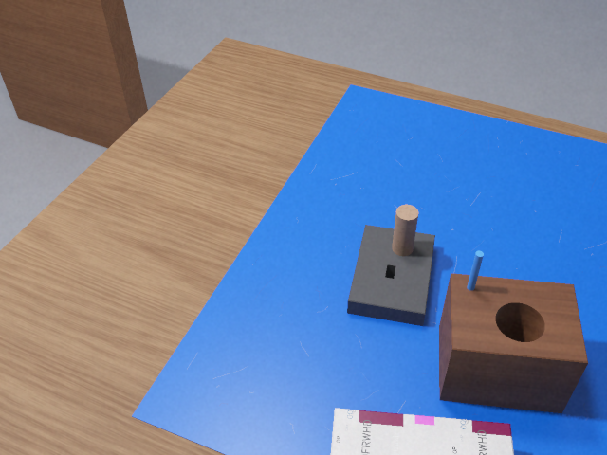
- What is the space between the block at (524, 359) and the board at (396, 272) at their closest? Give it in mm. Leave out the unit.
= 10
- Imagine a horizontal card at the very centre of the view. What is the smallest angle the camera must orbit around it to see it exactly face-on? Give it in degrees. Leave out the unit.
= 44
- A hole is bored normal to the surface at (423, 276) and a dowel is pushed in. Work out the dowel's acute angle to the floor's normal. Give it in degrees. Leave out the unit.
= 0
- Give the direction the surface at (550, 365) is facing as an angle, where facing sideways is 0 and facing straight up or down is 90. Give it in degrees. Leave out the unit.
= 0
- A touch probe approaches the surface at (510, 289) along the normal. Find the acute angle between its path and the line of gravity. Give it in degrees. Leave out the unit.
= 0
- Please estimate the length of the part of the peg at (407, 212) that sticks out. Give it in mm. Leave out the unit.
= 33
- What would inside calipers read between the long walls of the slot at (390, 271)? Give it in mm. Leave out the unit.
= 6
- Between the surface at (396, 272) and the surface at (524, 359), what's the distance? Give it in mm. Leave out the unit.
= 109
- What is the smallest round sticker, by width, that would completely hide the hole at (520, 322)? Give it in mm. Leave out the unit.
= 26
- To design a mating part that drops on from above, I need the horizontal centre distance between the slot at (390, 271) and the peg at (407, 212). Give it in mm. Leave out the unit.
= 22
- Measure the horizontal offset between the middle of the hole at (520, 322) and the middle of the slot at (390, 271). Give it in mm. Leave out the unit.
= 90
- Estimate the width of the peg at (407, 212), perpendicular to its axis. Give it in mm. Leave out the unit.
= 14
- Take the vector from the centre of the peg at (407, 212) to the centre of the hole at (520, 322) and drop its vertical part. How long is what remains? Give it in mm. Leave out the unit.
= 101
